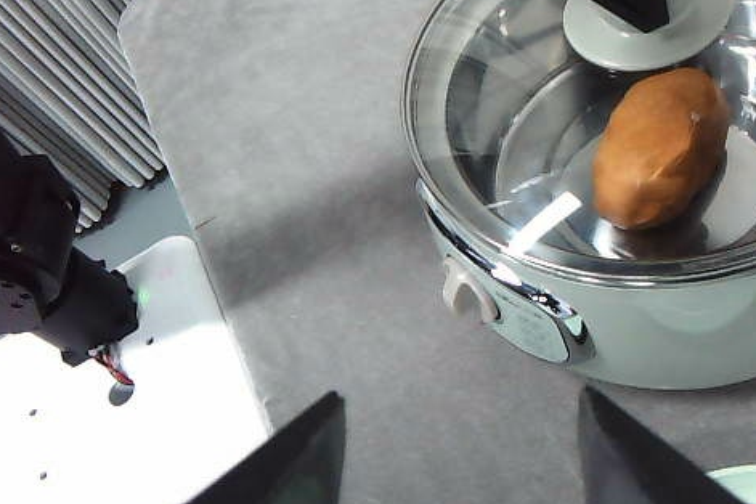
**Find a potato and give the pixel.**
(662, 146)

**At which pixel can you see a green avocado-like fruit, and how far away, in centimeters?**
I don't see the green avocado-like fruit anywhere in the frame.

